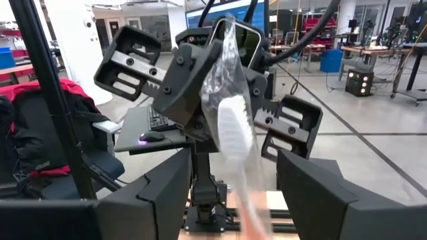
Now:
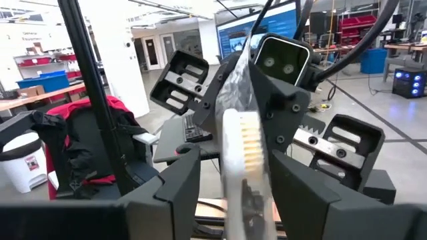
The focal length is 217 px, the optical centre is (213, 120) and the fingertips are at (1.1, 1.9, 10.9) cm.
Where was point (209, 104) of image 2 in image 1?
[171, 89]
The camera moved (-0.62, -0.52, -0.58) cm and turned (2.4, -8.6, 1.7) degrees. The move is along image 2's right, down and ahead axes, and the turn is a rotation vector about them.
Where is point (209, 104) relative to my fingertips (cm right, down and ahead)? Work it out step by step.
Match in image 1: (171, 89)
Lens distortion: small
Corrected for the turn = (171, 89) rotated by (-2.4, 8.6, -1.7) degrees = (203, 99)
Parallax in x = 203 - 209 = -6 px, too small to triangulate
Estimated depth ≈ 16.7 cm
Right of the camera = (x - centre x) * depth / focal length = (209 - 213) * 16.7 / 217 = -0.3 cm
Down from the camera = (y - centre y) * depth / focal length = (104 - 120) * 16.7 / 217 = -1.2 cm
From the fingertips = (right, down, depth) - fingertips = (-0.3, -1.2, 16.7) - (1.1, 1.9, 10.9) = (-1.4, -3.1, 5.8) cm
Would the fingertips close on that exact spot? no
